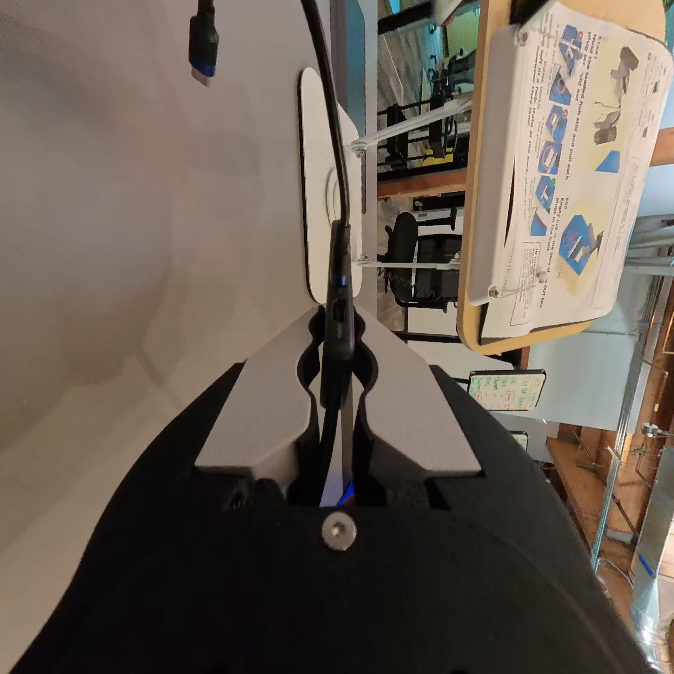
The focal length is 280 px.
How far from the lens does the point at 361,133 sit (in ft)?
1.340

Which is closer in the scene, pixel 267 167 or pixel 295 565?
pixel 295 565

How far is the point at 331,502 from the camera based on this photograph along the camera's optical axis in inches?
15.67

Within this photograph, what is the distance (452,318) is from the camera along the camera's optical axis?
4199mm

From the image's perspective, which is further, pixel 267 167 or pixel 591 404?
pixel 591 404

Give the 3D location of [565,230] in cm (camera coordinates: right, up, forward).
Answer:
(24.6, 11.5, 30.5)

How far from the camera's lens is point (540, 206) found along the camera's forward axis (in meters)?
0.283

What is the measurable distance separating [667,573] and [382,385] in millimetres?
4373

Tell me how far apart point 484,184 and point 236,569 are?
0.301m

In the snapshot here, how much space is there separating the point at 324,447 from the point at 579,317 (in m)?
0.402

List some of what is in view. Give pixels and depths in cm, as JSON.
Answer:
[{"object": "loose plug", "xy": [203, 47], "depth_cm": 11.8}, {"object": "black USB hub", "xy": [339, 318], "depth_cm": 10.9}]

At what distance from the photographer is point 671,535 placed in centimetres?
244.6

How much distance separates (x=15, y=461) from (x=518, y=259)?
0.355m

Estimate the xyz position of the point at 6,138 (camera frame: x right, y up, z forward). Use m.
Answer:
(-0.118, 0.071, 0.101)

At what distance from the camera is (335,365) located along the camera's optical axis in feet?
0.320

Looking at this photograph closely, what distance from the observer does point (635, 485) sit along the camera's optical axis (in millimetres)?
3909

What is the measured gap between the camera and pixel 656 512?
2597 mm

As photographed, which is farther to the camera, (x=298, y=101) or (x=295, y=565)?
(x=298, y=101)
